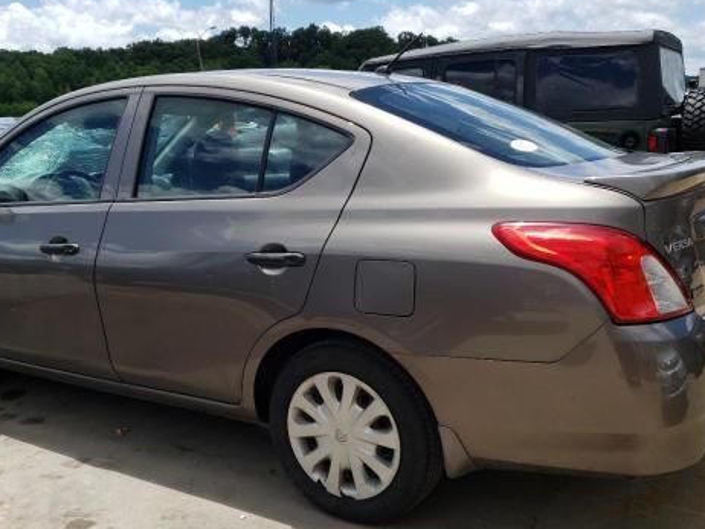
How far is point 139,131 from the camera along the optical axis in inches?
139

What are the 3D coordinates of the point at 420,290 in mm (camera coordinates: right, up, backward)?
(215, -83, -2690)

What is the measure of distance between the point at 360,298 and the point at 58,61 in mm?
81870

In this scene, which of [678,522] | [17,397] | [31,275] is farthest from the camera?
[17,397]

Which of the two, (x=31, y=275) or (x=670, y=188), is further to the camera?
(x=31, y=275)

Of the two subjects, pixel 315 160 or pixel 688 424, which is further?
pixel 315 160

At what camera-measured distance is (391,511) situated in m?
2.93

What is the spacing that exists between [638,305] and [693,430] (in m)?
0.44

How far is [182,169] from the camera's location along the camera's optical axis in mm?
3394

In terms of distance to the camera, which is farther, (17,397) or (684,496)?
(17,397)

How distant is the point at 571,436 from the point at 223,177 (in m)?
1.61

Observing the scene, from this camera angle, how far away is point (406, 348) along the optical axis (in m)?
2.72

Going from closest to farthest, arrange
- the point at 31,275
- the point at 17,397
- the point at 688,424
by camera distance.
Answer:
the point at 688,424
the point at 31,275
the point at 17,397

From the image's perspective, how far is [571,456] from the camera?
2.59m

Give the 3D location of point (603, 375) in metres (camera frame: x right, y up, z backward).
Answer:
(0.73, -0.33, -2.48)

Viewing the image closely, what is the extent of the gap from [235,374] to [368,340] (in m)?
0.64

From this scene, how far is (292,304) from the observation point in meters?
2.94

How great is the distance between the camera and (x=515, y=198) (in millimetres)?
2644

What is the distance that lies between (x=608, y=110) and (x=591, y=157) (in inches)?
191

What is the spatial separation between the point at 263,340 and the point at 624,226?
1307mm

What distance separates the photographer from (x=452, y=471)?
2.80m

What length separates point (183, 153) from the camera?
3413mm

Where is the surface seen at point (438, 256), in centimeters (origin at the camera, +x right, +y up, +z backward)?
(27, 2, -267)
